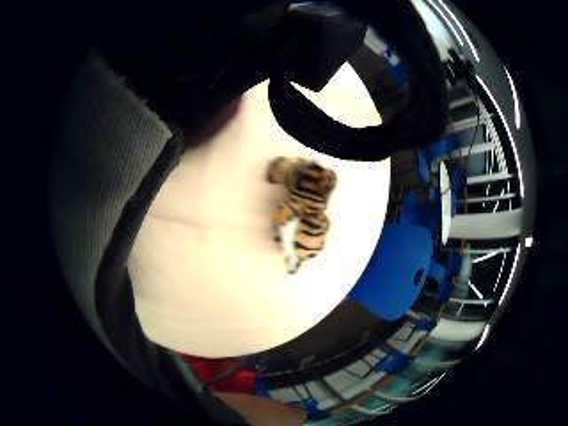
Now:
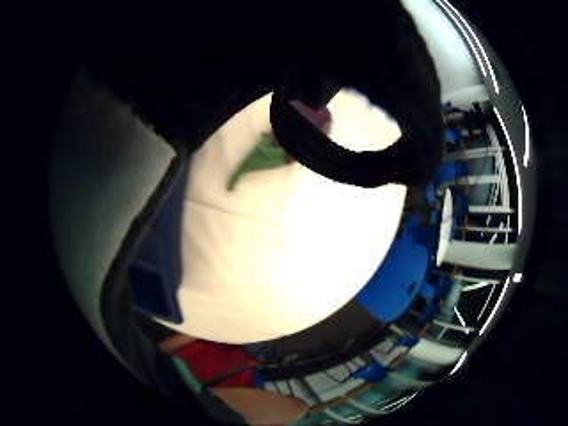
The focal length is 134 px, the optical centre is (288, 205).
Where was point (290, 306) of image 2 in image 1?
[246, 321]
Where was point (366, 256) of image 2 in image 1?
[343, 250]
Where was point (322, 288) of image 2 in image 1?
[283, 298]
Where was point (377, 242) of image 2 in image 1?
[356, 230]
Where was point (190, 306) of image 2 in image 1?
[147, 317]
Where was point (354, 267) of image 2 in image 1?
[326, 266]
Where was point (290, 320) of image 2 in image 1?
[254, 336]
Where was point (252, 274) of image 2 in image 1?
[185, 284]
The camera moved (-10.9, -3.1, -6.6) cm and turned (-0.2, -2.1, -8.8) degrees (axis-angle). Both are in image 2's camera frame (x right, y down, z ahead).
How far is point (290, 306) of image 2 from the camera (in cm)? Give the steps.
Match in image 1: (246, 321)
Lens distortion: too large to triangulate
Estimated depth ≈ 26.4 cm
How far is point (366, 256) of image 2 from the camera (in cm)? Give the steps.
Match in image 1: (343, 250)
Lens distortion: too large to triangulate
Estimated depth ≈ 33.3 cm
